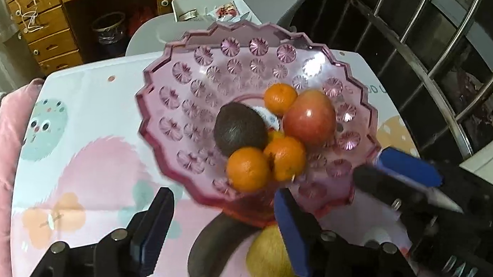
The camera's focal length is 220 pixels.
**If the image were displayed upside down on a monitor, which of the tangerine at (247, 166) or the red apple would a viewer see further down the screen?**
The red apple

**If a loop walks image rows from top to bottom, which of the tangerine at (247, 166) or the red apple does it hit first?**
The red apple

